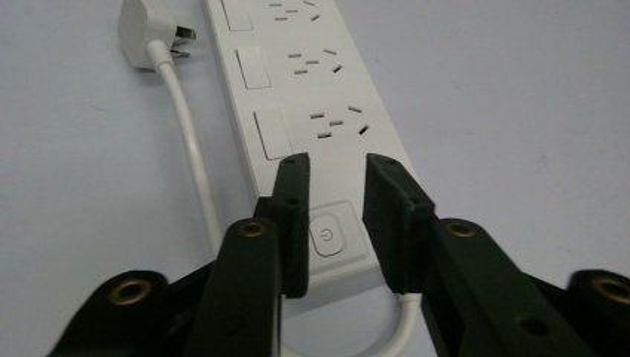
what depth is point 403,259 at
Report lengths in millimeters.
about 83 millimeters

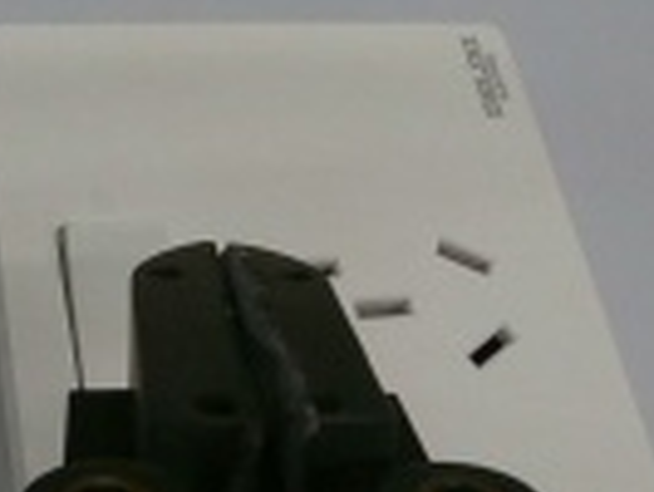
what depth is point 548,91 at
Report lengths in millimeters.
about 212 millimeters

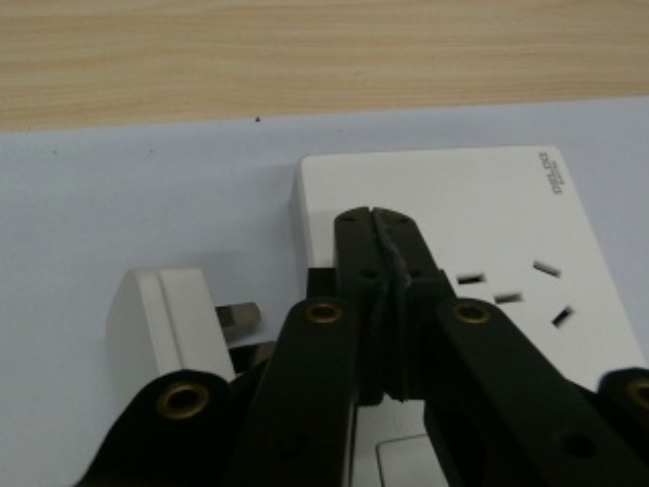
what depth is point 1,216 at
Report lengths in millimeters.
about 136 millimeters

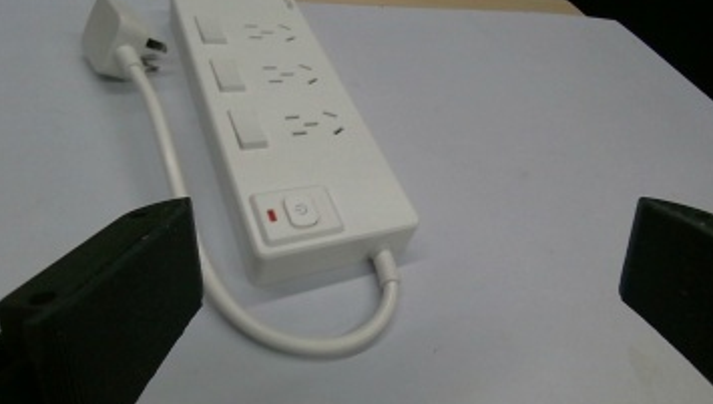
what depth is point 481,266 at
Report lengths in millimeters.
about 246 millimeters

